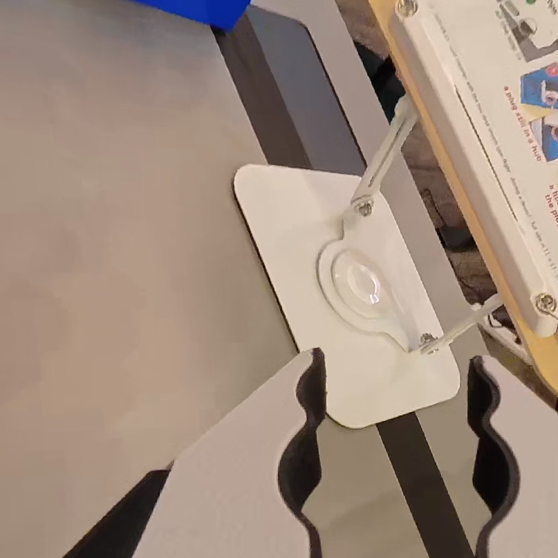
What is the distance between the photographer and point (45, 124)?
0.42m

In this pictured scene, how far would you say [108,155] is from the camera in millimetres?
430

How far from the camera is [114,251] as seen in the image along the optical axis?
1.284ft

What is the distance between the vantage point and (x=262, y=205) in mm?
473

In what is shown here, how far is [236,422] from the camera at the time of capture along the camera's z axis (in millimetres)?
106

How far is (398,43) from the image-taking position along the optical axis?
1.208ft

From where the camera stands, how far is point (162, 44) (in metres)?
0.51

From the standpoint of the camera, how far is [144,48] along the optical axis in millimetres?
500

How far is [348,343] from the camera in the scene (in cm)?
44.4
